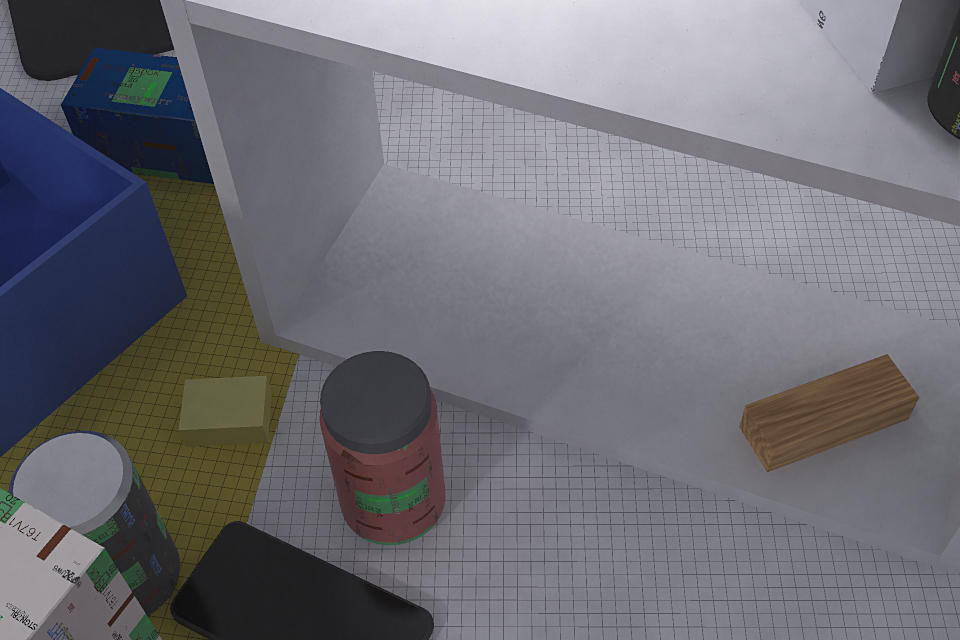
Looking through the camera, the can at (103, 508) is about 621 mm away.
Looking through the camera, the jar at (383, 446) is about 643 mm away.
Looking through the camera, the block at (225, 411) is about 775 mm away.
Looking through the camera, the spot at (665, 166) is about 928 mm away.
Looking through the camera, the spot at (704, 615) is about 706 mm away.
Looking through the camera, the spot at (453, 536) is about 741 mm away.
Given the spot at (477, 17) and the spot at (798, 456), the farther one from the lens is the spot at (798, 456).
